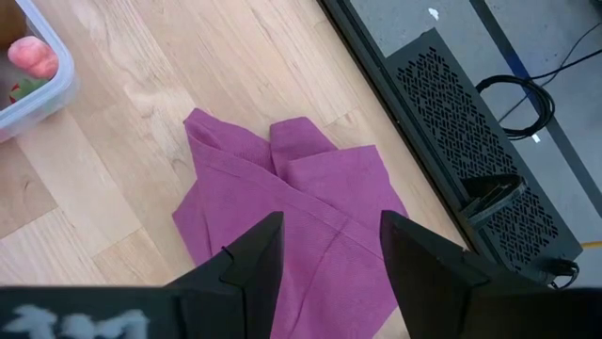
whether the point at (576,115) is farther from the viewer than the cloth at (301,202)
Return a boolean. True
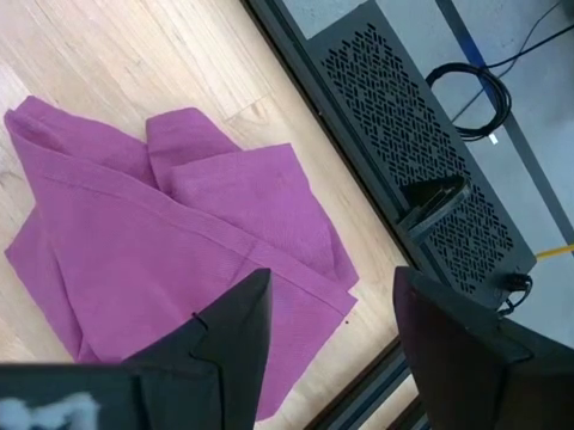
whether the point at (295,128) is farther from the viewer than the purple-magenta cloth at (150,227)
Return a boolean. True
